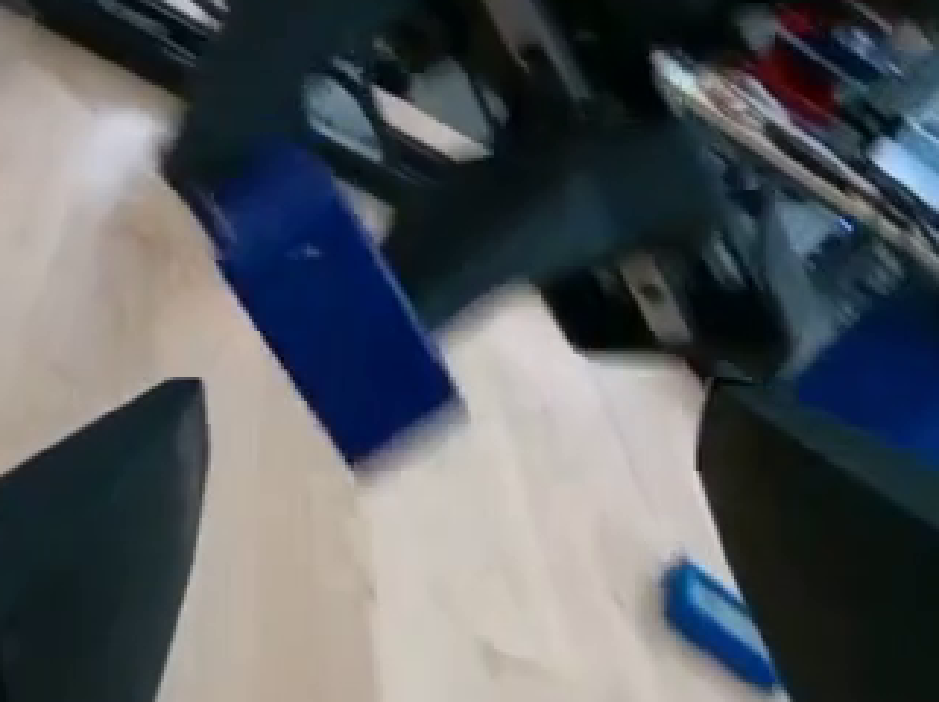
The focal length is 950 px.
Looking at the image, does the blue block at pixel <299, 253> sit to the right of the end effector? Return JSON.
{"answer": false}
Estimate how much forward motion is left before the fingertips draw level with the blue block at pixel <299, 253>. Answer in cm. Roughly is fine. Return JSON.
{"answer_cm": 1}
